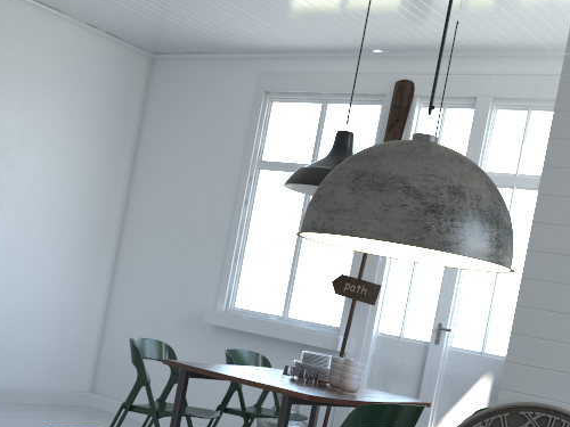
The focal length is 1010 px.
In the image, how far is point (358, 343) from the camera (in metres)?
8.53

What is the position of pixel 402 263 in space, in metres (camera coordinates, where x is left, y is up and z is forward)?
(-0.98, -0.42, 8.53)

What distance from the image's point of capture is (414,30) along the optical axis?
814 cm

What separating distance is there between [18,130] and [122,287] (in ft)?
6.50

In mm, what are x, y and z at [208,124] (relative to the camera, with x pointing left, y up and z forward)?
(751, 856, 9919)

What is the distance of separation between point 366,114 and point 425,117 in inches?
22.7

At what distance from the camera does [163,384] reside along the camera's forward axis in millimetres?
9664

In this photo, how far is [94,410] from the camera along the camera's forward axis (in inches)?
389

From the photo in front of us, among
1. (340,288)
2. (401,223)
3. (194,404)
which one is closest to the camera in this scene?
(401,223)

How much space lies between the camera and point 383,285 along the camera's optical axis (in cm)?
856

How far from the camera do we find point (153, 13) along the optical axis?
351 inches

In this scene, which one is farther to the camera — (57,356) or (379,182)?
(57,356)

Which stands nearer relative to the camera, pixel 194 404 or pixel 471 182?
pixel 471 182

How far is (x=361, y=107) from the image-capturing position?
29.7 ft

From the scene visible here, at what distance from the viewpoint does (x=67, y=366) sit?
9.89 metres

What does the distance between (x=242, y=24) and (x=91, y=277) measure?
3.01 m

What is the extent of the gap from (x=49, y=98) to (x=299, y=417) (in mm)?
3983

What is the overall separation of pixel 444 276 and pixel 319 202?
18.5ft

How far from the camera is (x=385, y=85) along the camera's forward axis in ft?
29.1

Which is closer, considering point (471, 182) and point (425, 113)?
point (471, 182)

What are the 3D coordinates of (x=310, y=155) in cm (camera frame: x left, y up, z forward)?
(-23, 52, 926)

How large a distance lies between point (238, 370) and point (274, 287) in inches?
110

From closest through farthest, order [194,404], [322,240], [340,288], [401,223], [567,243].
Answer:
[401,223] < [322,240] < [567,243] < [340,288] < [194,404]
